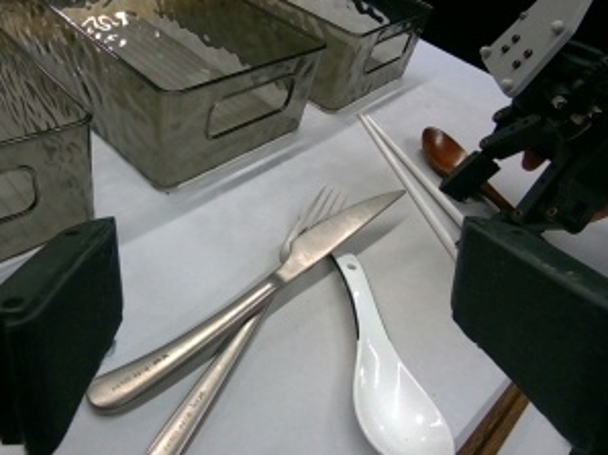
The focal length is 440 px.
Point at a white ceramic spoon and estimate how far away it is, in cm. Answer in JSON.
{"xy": [404, 427], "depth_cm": 19.9}
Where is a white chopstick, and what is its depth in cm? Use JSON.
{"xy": [443, 235], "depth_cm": 31.9}
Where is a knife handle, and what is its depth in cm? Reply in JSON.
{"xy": [121, 384], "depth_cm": 20.2}
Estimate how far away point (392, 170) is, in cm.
36.8
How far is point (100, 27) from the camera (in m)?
0.448
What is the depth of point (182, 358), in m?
0.215
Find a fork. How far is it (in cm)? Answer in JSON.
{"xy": [182, 431], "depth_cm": 19.3}
